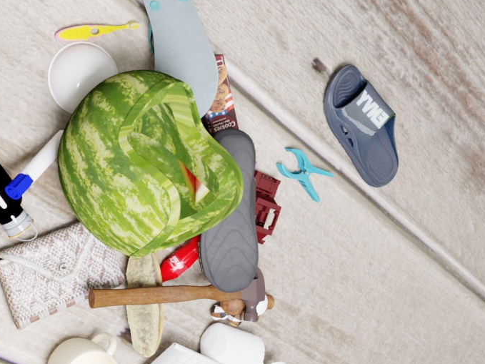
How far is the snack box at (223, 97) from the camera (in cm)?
109.1
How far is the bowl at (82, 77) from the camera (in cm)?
97.0
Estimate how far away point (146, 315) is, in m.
1.051
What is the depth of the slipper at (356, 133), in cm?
125.1
